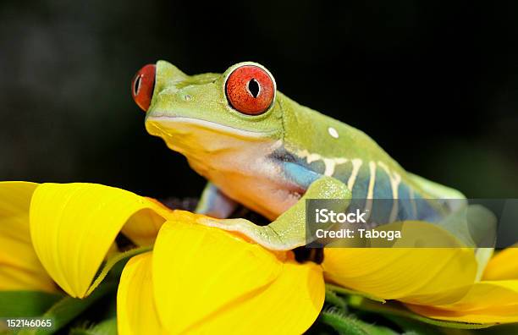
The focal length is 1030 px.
Camera distance of the red-eyed tree frog @ (268, 150), in inches? Roughly is fine. Answer: about 7 in
point (17, 222) or point (414, 205) nearer to camera Answer: point (17, 222)
Relative to the camera, is point (247, 186) nearer than point (5, 244)? Answer: no
How far is point (5, 244) away from point (247, 186), in inches? Roughly is fine. Answer: about 2 in
